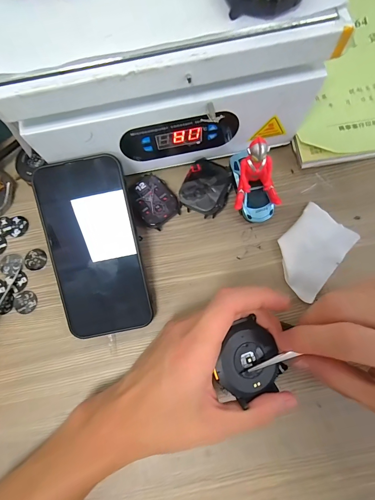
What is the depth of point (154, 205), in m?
0.26
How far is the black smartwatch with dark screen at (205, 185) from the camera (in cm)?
26.3
